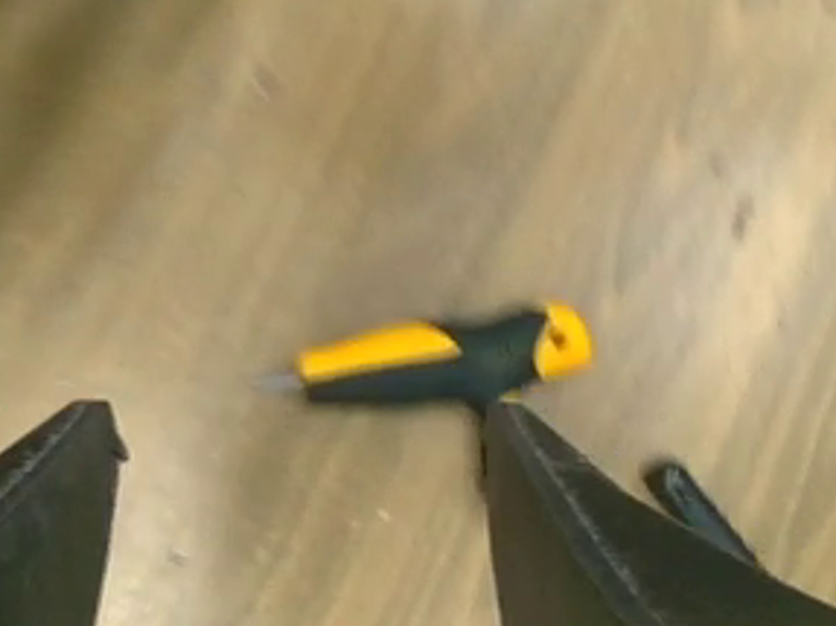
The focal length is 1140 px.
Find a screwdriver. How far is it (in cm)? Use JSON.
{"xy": [429, 359], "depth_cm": 30.1}
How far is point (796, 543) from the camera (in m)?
0.314
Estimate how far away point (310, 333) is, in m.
0.315
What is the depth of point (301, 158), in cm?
32.1
